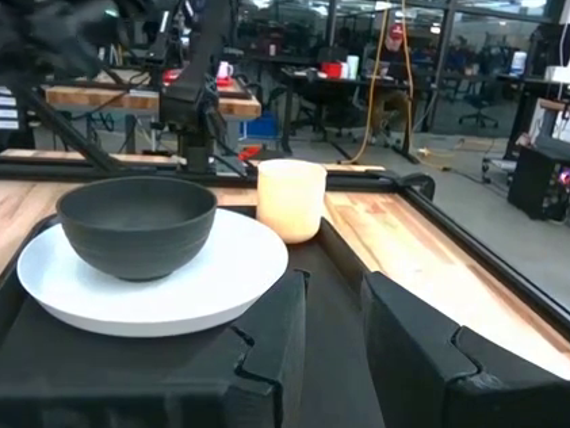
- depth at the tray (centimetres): 33.7
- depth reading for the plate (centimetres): 39.8
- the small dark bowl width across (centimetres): 12.6
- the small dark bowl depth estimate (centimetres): 38.4
